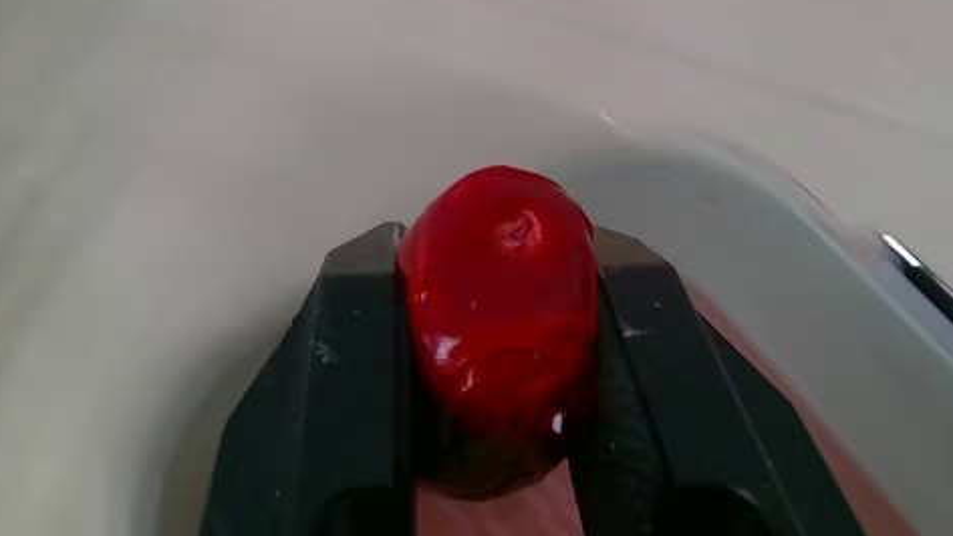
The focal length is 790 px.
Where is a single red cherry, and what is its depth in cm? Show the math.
Location: (500, 305)
Endpoints: (490, 168), (517, 487)
Apparent span = sqrt((517 - 490)^2 + (487 - 168)^2) = 320 px
Actual span ≈ 3.0 cm
Distance from the camera = focal length * actual span / apparent span = 790 * 3.0 / 320 = 7.4 cm
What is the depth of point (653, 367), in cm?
6.2
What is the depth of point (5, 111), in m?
0.27
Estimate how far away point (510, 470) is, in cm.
7.1
